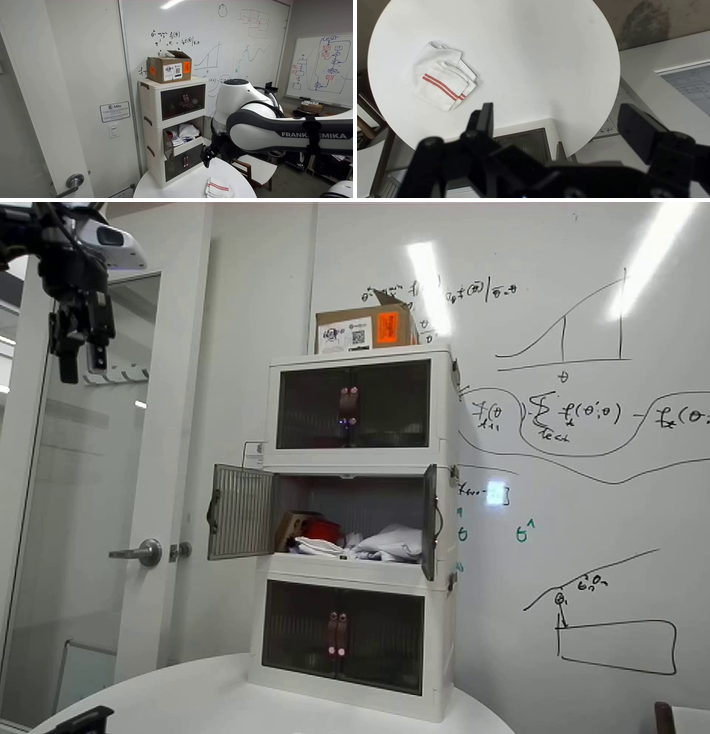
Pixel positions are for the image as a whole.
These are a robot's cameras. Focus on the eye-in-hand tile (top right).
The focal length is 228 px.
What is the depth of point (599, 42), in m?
0.721
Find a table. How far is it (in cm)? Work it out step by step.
Position in the image: (529, 37)
Edge pixels: (368, 56), (620, 68)
Size in pixels = √((620 - 368)² + (68 - 56)²) = 252 px
Real size ≈ 84.4 cm
Distance from the camera = focal length · real size / size in pixels = 228 · 84.4 / 252 = 76.4 cm
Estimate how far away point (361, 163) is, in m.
1.309
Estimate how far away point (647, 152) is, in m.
0.130
